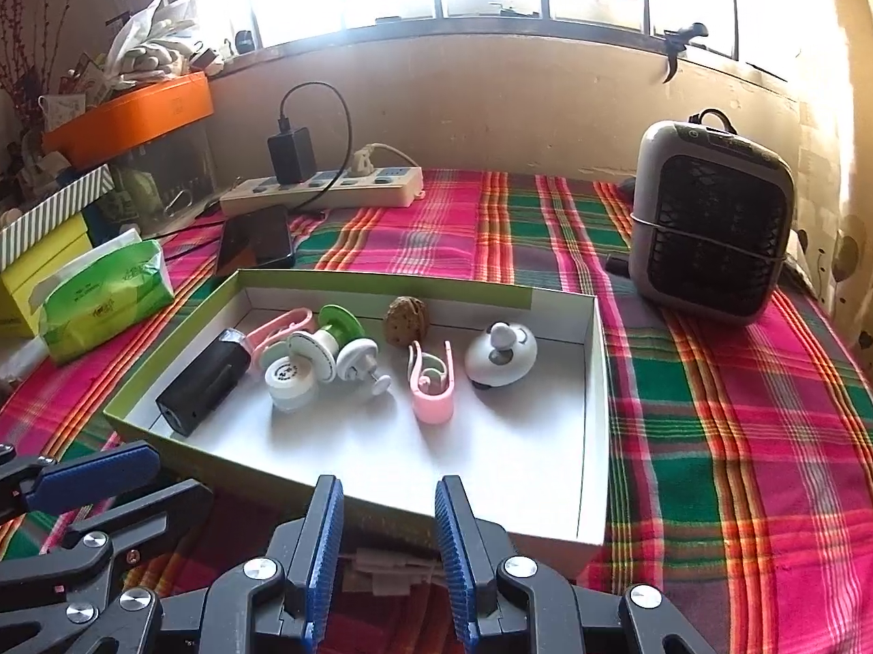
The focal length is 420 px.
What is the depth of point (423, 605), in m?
0.145
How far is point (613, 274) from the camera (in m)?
0.292
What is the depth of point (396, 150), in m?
0.483
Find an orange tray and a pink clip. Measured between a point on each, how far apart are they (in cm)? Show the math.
Orange tray: pixel (158, 108), depth ≈ 40.9 cm
Pink clip: pixel (431, 376), depth ≈ 21.2 cm
Difference in the image plane ≈ 48.6 cm
Depth difference = 40.9 - 21.2 = 19.7 cm
Distance = √(difference in the image plane² + depth difference²) = √(48.6² + 19.7²) = 52.4 cm
